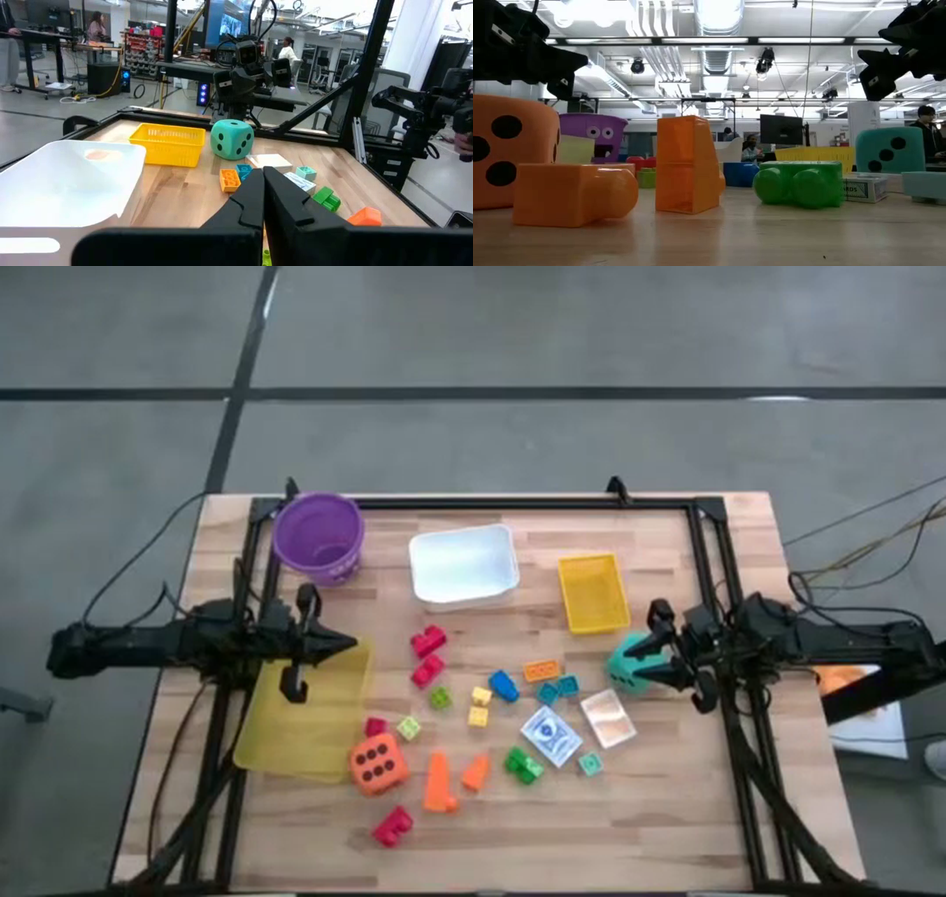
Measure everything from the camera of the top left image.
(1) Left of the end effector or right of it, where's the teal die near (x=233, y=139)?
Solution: Left
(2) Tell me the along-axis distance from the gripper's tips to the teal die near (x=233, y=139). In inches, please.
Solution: 16.5 inches
